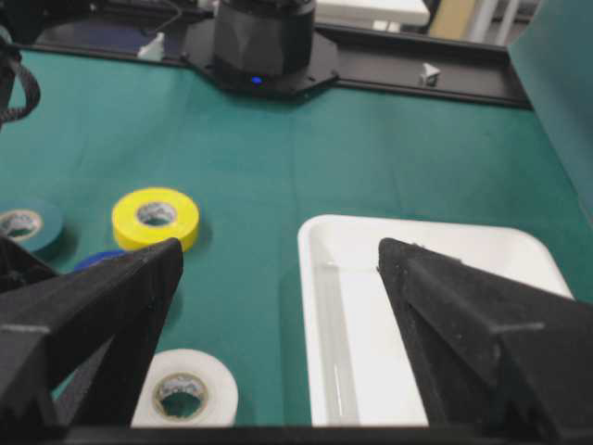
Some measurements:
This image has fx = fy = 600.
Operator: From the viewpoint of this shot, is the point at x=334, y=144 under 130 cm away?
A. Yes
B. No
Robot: A
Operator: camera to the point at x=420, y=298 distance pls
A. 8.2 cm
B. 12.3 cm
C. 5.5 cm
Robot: B
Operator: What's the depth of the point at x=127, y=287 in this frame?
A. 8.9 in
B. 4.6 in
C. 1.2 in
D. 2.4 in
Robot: B
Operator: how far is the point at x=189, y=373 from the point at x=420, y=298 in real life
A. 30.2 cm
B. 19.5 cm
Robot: A
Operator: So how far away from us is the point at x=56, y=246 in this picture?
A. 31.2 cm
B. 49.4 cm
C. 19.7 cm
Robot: B
